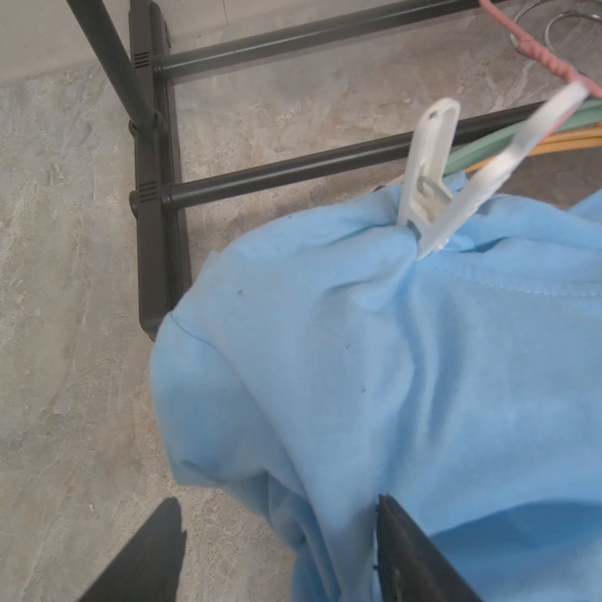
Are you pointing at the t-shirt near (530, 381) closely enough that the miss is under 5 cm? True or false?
false
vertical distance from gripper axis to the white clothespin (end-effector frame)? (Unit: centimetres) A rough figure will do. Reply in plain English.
Seen from the wrist camera, the white clothespin sits off the gripper axis vertically, at 6 cm up.
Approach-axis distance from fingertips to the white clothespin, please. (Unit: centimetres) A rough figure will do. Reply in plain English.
Counting only the direction the gripper points, the white clothespin is ahead of the jaw tips by 6 cm.
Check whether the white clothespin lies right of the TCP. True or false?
true
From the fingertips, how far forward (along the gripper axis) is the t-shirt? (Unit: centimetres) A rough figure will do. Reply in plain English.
The forward offset of the t-shirt from the gripper's fingertips along the approach axis is 2 cm.
